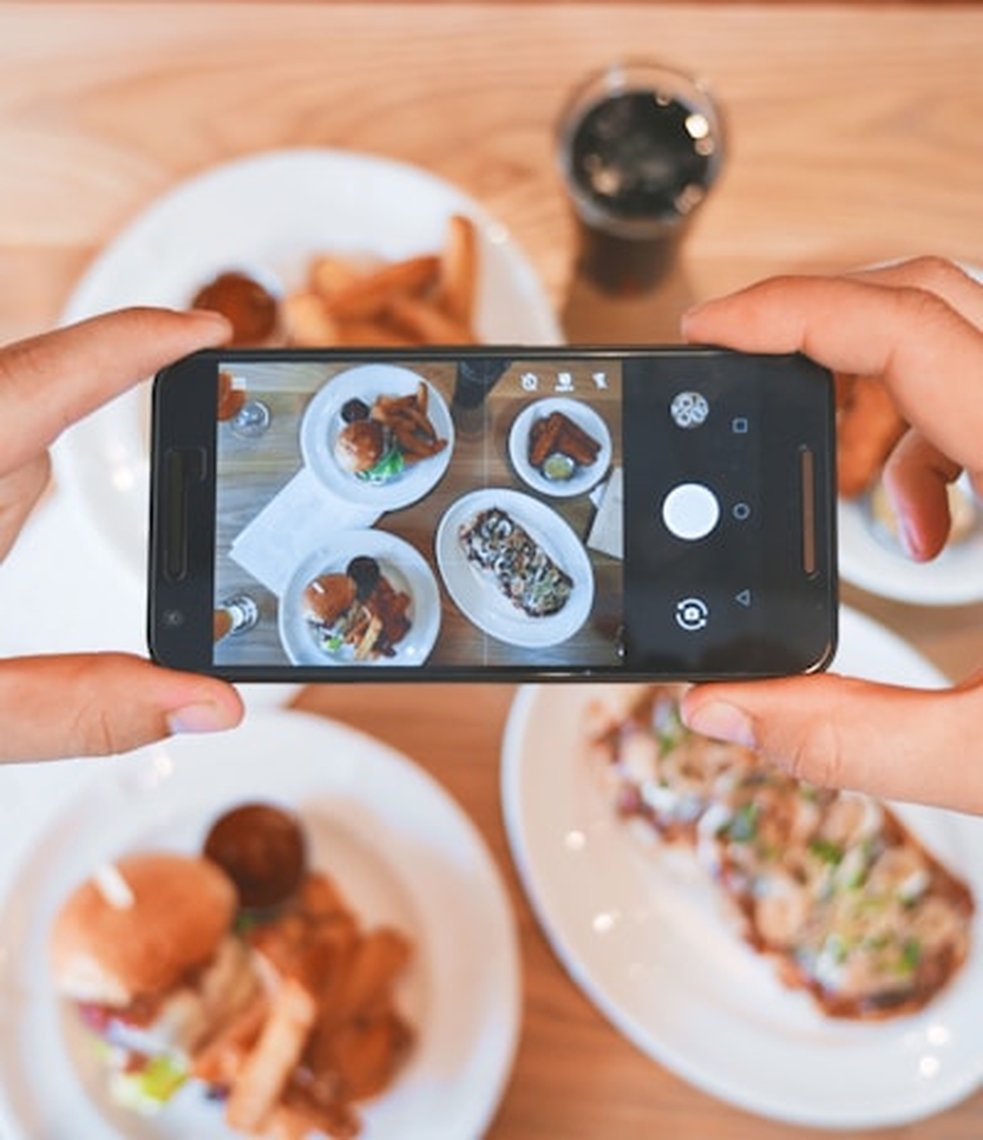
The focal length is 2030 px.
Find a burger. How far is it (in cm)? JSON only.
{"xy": [153, 966], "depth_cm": 92.8}
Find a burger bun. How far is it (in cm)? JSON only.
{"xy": [141, 929], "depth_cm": 92.6}
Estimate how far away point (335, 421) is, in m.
0.781
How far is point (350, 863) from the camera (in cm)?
97.6
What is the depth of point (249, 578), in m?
0.770
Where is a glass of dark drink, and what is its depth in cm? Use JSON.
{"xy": [637, 168], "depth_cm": 96.4}
